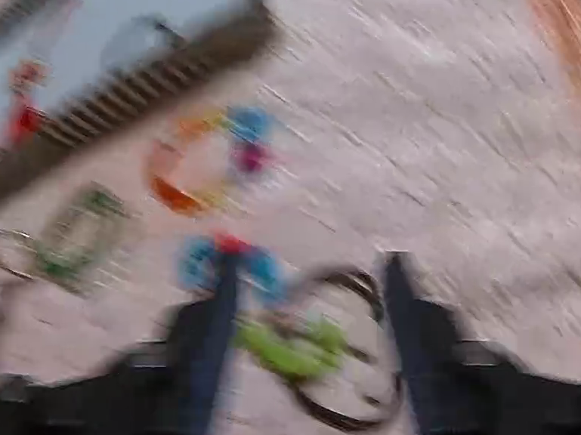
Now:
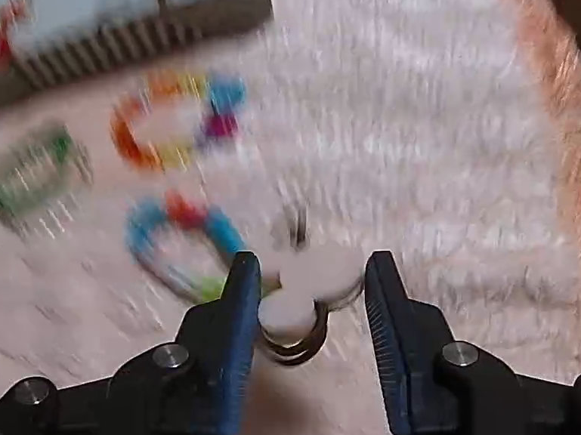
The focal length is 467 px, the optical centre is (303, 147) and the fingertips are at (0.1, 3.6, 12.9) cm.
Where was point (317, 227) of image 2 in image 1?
[364, 245]
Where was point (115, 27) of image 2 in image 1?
[127, 76]
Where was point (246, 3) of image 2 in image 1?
[253, 24]
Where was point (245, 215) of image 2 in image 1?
[290, 244]
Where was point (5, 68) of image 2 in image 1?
[31, 133]
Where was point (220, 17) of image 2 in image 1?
[230, 44]
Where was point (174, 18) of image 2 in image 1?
[184, 55]
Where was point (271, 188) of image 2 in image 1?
[312, 212]
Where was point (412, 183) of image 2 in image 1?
[450, 184]
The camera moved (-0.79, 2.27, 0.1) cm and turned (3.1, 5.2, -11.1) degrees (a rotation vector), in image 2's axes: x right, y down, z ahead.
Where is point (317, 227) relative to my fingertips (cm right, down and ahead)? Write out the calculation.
Same point in image 1: (364, 245)
Lens distortion: small
Without the rotation = (364, 245) rotated by (-3.1, -5.2, 11.1) degrees = (300, 277)
Parallax in y = 277 - 227 = 50 px
Pixels from centre = 277 - 147 = 130 px
Depth = (focal length · move down - pixels from centre · move ahead) / parallax = (467 · 2.27 - 130 · 0.1) / 50 = (1060.09 - 13) / 50 = 1047.09 / 50 = 20.9 cm
Right of the camera = (x - centre x) · depth / focal length = (317 - 303) · 20.9 / 467 = 0.6 cm
Down from the camera = (y - centre y) · depth / focal length = (227 - 147) · 20.9 / 467 = 3.6 cm
From the fingertips = (right, down, depth) - fingertips = (0.6, 3.6, 20.9) - (0.1, 3.6, 12.9) = (0.5, 0.0, 8.0) cm
Between the fingers? no
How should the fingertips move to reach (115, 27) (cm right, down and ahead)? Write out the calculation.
Same point in image 1: (127, 76)
Lens distortion: too large to triangulate
Depth by eye ≈ 27.2 cm
Right of the camera ≈ -12.0 cm
Down from the camera ≈ -7.6 cm
From the fingertips = (right, down, depth) - fingertips = (-12.0, -7.6, 27.2) - (0.1, 3.6, 12.9) = (-12.1, -11.2, 14.3) cm
Between the fingers? no
